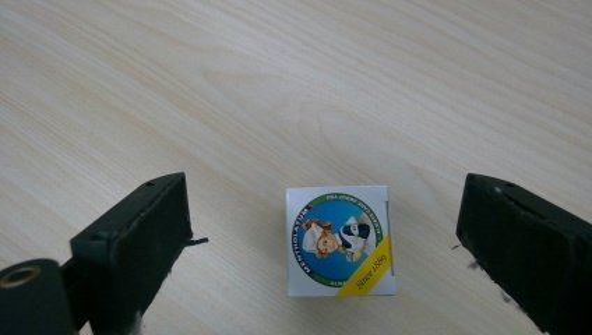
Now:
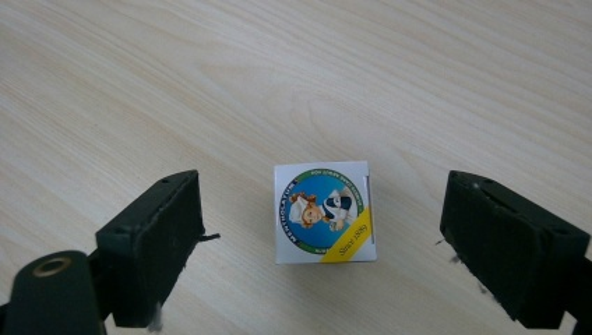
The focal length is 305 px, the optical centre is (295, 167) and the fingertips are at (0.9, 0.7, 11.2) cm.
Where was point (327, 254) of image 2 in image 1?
[343, 287]
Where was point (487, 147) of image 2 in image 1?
[505, 164]
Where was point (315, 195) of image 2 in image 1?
[331, 221]
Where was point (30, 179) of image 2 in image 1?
[20, 190]
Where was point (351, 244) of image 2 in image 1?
[369, 277]
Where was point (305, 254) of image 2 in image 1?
[319, 287]
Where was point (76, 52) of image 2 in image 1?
[72, 55]
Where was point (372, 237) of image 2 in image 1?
[391, 269]
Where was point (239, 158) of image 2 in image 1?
[244, 171]
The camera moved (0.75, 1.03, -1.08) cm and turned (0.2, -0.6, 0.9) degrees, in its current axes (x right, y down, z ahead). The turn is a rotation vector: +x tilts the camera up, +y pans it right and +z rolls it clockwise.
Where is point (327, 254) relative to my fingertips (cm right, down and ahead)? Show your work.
In image 1: (343, 287)
Lens distortion: small
Without the rotation = (343, 287) rotated by (-0.2, 0.6, -0.9) degrees = (348, 288)
Disparity in y = 288 - 254 = 34 px
Pixels from centre = 288 - 167 = 121 px
Depth = (focal length * move down - pixels from centre * move ahead) / disparity = (305 * 1.03 - 121 * (-1.08)) / 34 = (314.15 - (-130.68)) / 34 = 444.83 / 34 = 13.1 cm
Right of the camera = (x - centre x) * depth / focal length = (327 - 295) * 13.1 / 305 = 1.4 cm
Down from the camera = (y - centre y) * depth / focal length = (254 - 167) * 13.1 / 305 = 3.7 cm
Offset = (right, down, depth) - fingertips = (1.4, 3.7, 13.1) - (0.9, 0.7, 11.2) = (0.5, 3.0, 1.9) cm
Between the fingers? no
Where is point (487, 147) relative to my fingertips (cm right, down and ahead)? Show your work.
In image 1: (505, 164)
Lens distortion: small
Without the rotation = (505, 164) rotated by (-0.2, 0.6, -0.9) degrees = (510, 162)
Disparity in x = 510 - 487 = 23 px
Pixels from centre = 510 - 295 = 215 px
Depth = (focal length * move right - pixels from centre * move ahead) / disparity = (305 * 0.75 - 215 * (-1.08)) / 23 = (228.75 - (-232.2)) / 23 = 460.95 / 23 = 20.0 cm
Right of the camera ~ 12.8 cm
Down from the camera ~ -1.3 cm
Offset = (right, down, depth) - fingertips = (12.8, -1.3, 20.0) - (0.9, 0.7, 11.2) = (11.9, -2.0, 8.8) cm
Between the fingers? no
